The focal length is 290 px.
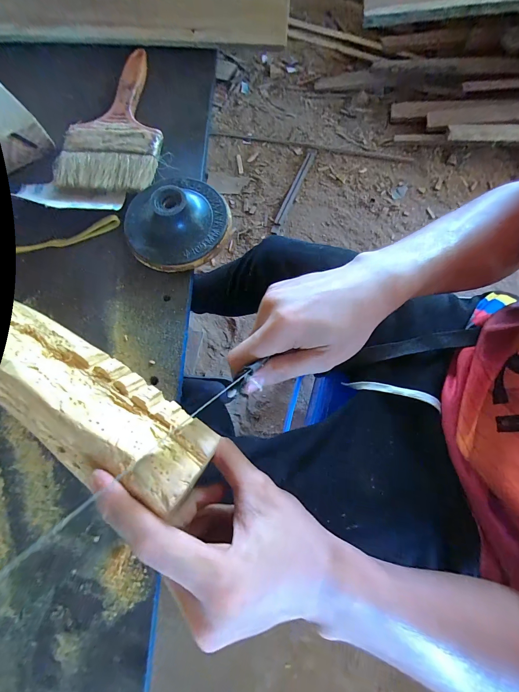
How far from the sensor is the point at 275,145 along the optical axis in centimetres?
128.0

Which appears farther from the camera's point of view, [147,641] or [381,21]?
[381,21]

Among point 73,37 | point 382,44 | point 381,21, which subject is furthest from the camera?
point 382,44

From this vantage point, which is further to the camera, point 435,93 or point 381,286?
point 435,93

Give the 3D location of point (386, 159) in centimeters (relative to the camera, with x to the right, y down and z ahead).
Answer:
(53.3, -78.4, 122.6)

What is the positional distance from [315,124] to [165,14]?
49.58 inches

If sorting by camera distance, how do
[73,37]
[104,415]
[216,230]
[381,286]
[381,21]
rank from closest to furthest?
[104,415] < [381,286] < [216,230] < [73,37] < [381,21]

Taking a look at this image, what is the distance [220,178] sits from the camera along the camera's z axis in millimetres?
1233

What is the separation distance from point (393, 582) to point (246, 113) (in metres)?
1.653

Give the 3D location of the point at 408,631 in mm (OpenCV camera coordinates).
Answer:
(94, 181, 185)

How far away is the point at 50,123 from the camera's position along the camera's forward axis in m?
0.409

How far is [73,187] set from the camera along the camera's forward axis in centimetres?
26.2

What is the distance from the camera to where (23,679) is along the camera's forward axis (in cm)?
17.5

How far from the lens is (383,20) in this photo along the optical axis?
1063 mm

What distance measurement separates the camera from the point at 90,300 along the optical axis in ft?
0.799

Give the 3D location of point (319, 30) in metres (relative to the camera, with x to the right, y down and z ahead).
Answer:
(0.287, -1.503, 1.390)

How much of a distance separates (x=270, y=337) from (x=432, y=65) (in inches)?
65.92

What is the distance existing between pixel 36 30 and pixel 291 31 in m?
1.647

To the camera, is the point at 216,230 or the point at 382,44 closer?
the point at 216,230

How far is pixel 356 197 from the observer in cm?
117.0

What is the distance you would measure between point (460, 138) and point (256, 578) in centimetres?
157.8

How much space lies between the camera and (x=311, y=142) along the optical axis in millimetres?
1267

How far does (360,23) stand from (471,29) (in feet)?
1.637
